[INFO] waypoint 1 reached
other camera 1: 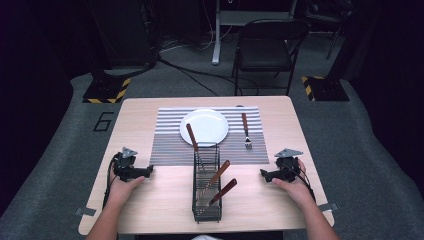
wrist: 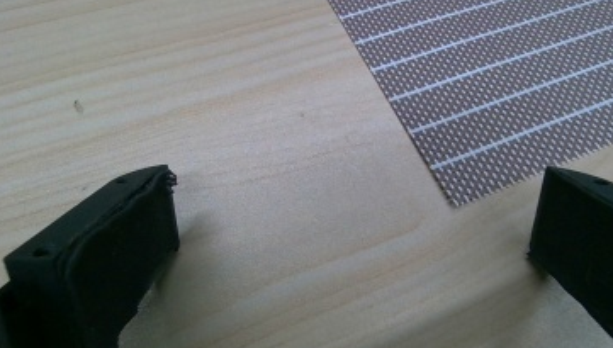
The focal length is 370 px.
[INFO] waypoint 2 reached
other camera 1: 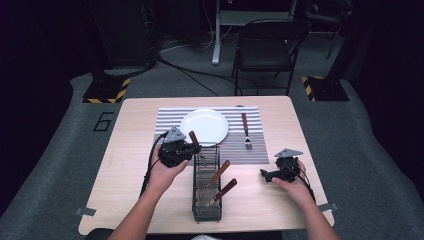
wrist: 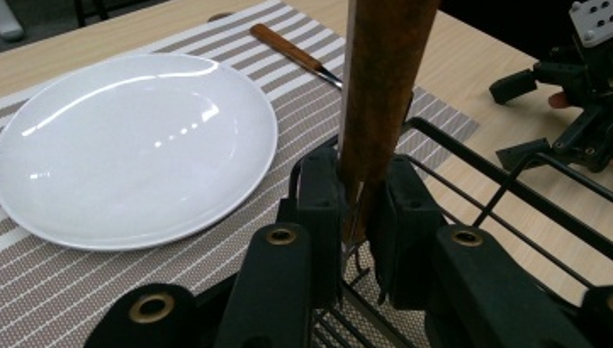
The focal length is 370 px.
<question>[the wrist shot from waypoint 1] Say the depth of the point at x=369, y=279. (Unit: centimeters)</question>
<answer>9.1 centimetres</answer>
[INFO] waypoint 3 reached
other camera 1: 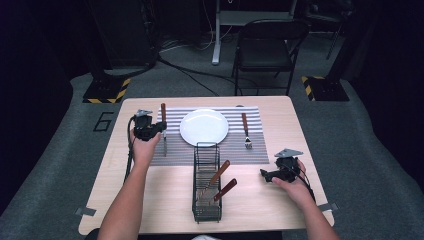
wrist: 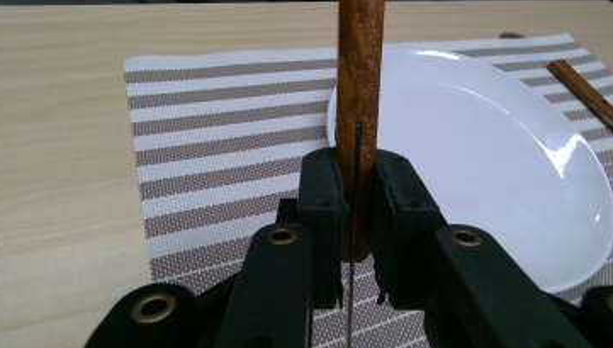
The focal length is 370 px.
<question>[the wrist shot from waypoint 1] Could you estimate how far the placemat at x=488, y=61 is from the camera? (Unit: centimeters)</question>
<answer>11.7 centimetres</answer>
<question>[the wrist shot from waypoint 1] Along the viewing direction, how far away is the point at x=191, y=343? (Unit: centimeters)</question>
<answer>8.7 centimetres</answer>
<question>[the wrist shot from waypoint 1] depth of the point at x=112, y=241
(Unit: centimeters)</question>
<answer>6.5 centimetres</answer>
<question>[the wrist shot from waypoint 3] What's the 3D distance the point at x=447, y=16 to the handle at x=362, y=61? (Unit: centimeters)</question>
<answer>34.6 centimetres</answer>
